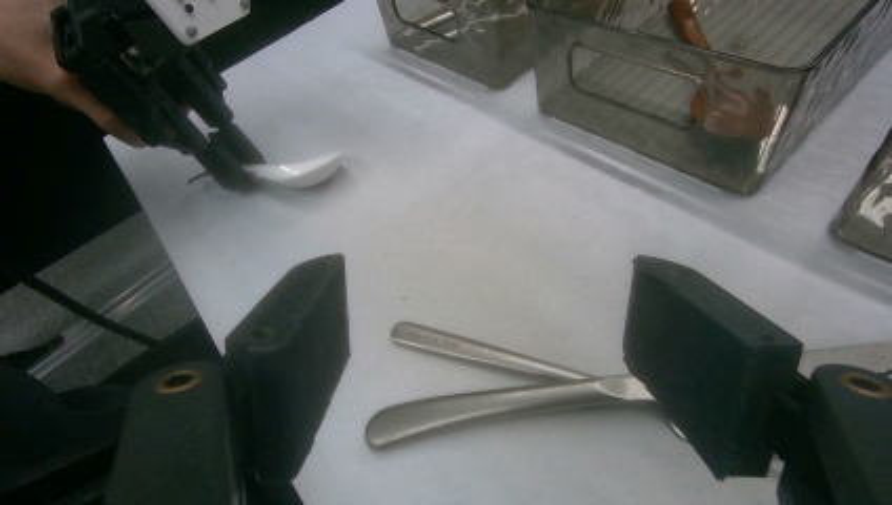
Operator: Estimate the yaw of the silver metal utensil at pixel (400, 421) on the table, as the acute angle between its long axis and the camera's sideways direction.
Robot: 5°
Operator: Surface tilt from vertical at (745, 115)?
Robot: 1°
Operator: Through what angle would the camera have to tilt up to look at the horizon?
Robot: 51°
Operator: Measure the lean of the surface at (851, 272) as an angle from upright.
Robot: 90°
